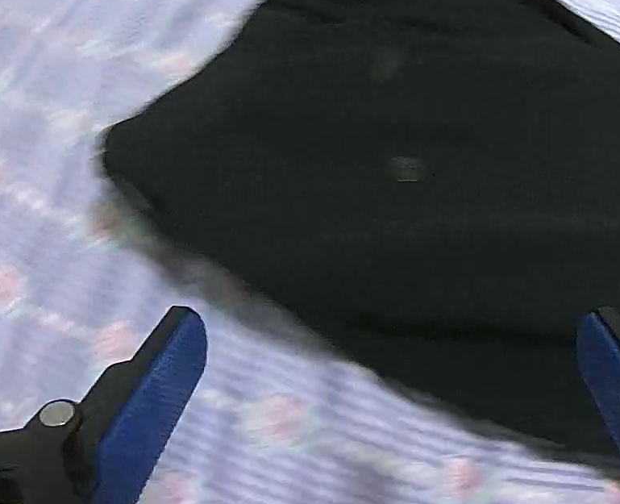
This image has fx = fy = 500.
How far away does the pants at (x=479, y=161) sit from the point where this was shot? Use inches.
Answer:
Roughly 10.6 in from the viewpoint.
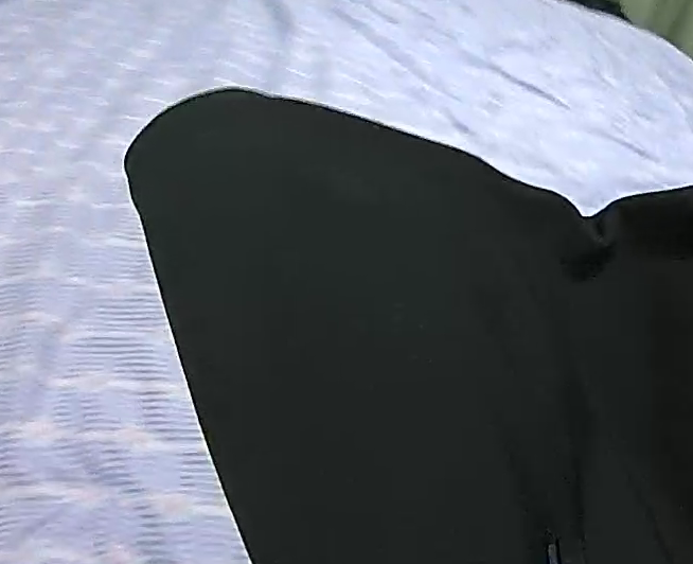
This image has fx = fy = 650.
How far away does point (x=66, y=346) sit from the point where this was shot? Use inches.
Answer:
Roughly 22.6 in from the viewpoint.
